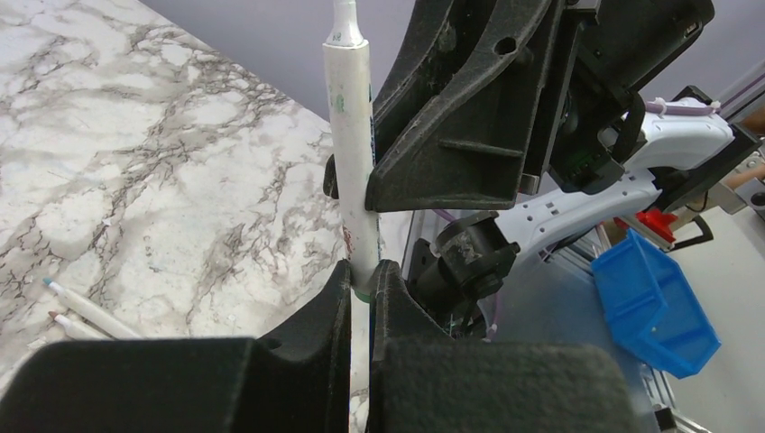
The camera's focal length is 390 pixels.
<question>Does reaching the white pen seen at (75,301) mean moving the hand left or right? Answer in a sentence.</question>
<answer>The white pen seen at (75,301) is positioned to the gripper's left.</answer>
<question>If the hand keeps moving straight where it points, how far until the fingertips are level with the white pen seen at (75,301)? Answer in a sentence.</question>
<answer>Projected onto the approach axis, the distance from the fingertips to the white pen seen at (75,301) comes to 0.067 m.</answer>
